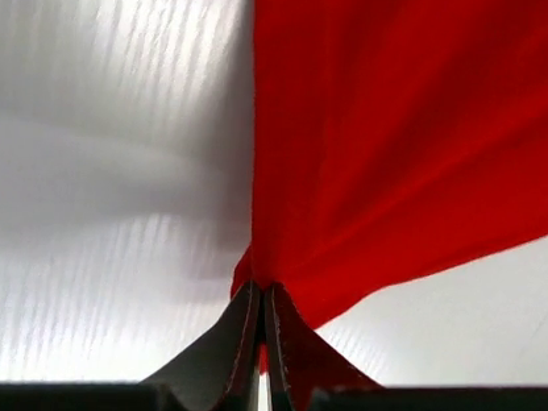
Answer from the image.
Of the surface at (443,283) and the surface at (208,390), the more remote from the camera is the surface at (443,283).
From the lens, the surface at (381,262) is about 19.2 centimeters away.
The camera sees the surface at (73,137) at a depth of 14.2 centimeters.
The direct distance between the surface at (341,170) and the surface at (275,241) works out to 3.1 centimeters.
